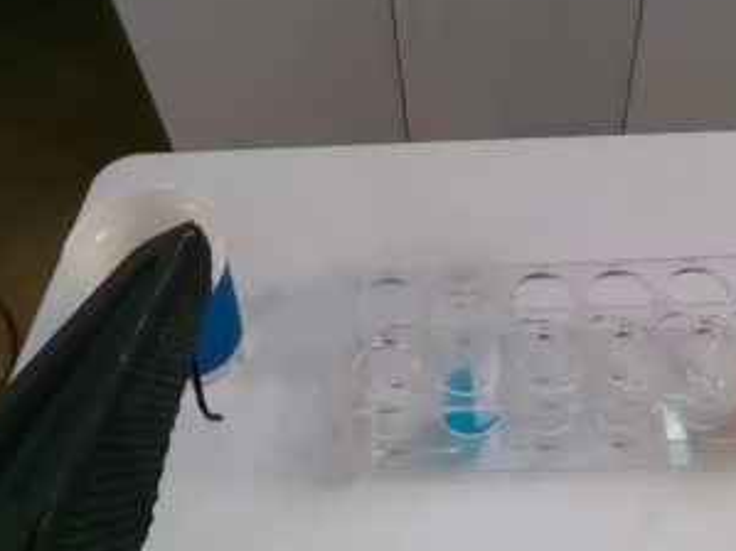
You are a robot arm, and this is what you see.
From the camera, how far is point 230,439? [centimetres]
=> about 42 cm
Estimate the distance between the camera and point 734,114. [centimetres]
=> about 120 cm
What's the range from the camera to point 311,392? [centimetres]
=> about 43 cm
Looking at this photo, what's the depth of point 697,72? [centimetres]
=> about 119 cm
how much deeper in the frame is point 38,15 than point 257,146
[centimetres]
=> about 84 cm
Distance, point 230,439 to point 604,392? [centimetres]
=> about 19 cm
Quick one: depth of point 604,392? [centimetres]
=> about 35 cm
